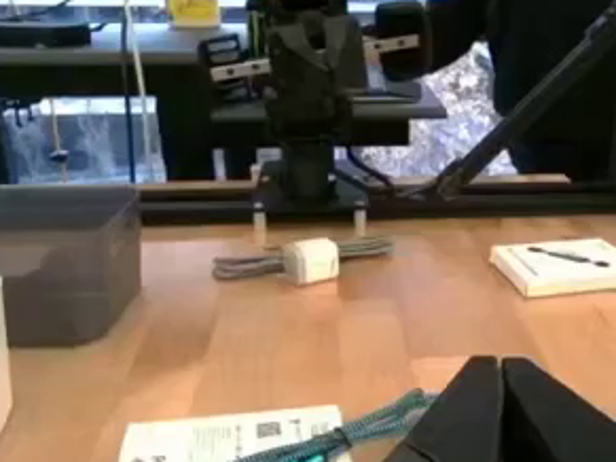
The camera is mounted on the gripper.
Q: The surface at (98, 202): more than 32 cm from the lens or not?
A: yes
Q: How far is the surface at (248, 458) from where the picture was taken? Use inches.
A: about 13.6 in
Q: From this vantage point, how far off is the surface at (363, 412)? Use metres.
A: about 0.414 m
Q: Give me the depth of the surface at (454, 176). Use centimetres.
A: about 75.1 cm
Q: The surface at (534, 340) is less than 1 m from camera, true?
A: yes
